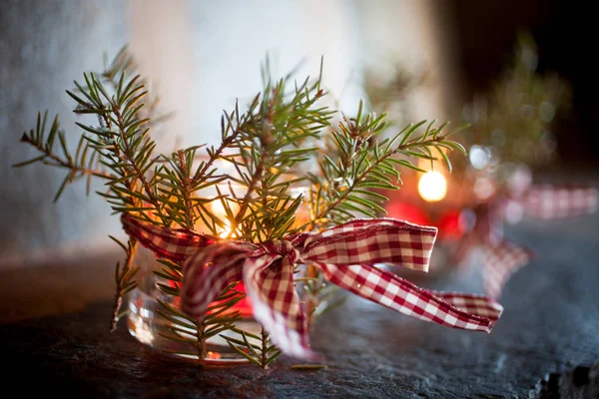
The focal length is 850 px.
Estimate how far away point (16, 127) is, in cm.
46.0
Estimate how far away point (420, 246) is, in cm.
34.2
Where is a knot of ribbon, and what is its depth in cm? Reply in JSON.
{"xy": [330, 258], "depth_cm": 34.4}
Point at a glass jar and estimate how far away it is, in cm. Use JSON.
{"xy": [173, 324], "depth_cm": 37.3}
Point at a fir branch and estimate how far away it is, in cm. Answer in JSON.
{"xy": [366, 167], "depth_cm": 35.1}
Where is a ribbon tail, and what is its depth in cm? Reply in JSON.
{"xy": [416, 297], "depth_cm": 35.0}
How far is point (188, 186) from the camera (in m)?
0.335
